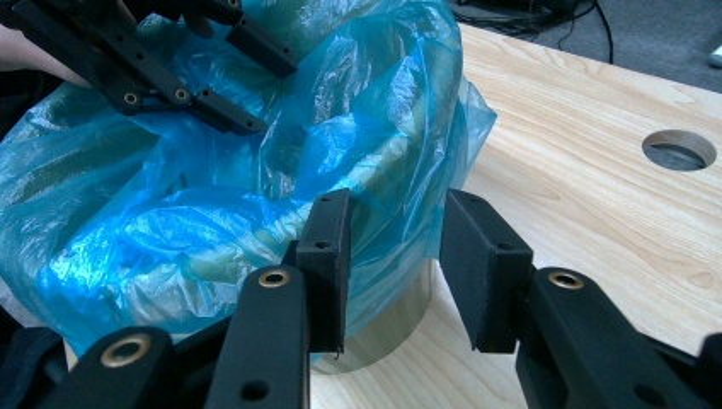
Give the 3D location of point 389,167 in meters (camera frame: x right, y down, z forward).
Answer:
(0.011, -0.014, 0.140)

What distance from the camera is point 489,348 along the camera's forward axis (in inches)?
3.11

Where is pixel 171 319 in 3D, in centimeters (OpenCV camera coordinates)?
(-6.3, 3.8, 12.2)

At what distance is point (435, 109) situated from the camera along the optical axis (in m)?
0.15

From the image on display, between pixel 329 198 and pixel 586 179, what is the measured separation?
0.986 ft

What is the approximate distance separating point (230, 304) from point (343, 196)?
0.190ft

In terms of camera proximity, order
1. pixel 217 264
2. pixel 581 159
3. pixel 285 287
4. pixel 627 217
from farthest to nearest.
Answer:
1. pixel 581 159
2. pixel 627 217
3. pixel 217 264
4. pixel 285 287

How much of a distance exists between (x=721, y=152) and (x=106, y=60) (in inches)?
17.44

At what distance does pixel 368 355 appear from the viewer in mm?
260

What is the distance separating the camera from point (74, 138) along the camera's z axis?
7.90 inches

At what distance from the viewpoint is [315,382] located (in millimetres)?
268

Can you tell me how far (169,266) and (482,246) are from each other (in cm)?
11.0

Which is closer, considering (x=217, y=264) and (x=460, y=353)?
(x=217, y=264)

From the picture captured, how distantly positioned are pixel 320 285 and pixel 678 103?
0.42 metres

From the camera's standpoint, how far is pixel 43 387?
1.194 ft

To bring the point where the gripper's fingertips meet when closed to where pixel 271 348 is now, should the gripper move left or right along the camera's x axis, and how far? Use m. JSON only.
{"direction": "left", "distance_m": 0.022}

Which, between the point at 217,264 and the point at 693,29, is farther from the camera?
the point at 693,29

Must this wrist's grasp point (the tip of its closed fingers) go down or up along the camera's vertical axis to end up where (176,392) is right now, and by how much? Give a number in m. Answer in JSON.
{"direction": "down", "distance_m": 0.024}

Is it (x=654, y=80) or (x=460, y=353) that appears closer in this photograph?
(x=460, y=353)

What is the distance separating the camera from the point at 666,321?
9.41 inches

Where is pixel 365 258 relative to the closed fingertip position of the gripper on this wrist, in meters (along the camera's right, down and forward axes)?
(-0.007, 0.014, 0.027)

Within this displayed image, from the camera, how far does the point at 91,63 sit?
18.3cm

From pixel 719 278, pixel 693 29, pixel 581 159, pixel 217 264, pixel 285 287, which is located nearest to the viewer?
pixel 285 287

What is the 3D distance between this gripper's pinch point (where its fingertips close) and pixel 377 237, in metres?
0.03

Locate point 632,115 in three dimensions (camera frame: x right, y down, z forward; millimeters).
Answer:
(260, -85, 350)

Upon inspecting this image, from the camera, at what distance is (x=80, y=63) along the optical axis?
0.599ft

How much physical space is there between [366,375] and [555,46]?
1530mm
